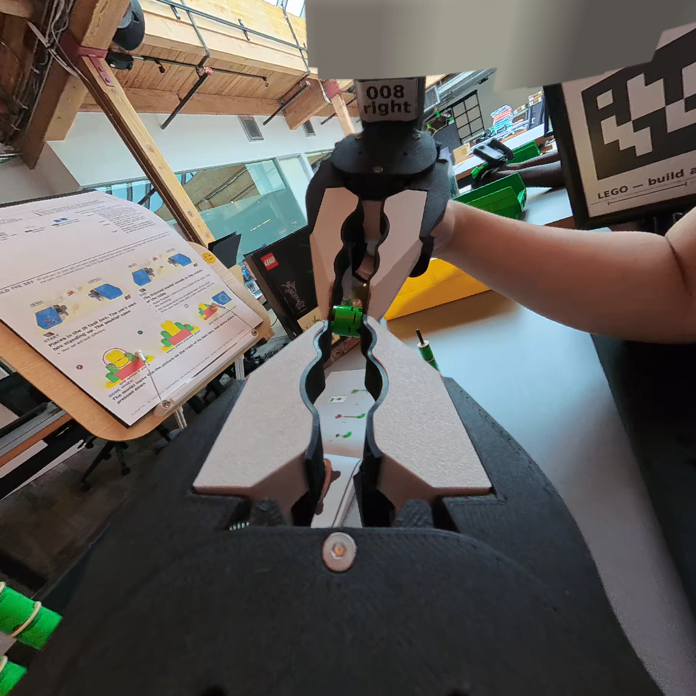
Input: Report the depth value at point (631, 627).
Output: Point (631, 627) sits 16.6cm from the camera.
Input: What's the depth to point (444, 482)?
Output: The range from the camera to point (444, 482) is 6.5cm.
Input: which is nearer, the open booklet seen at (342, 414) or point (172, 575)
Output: Weighing the open booklet seen at (342, 414) against point (172, 575) for camera distance, the nearer is point (172, 575).
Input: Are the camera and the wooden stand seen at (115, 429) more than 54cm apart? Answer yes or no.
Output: no
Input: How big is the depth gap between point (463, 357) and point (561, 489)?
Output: Point (463, 357) is more remote from the camera than point (561, 489) by 20.5cm.
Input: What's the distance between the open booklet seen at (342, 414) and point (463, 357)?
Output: Measured in 3D, the distance from the open booklet seen at (342, 414) to point (463, 357) is 20.5cm.
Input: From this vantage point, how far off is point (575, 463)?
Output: The camera depth at point (575, 463) is 25.2cm.
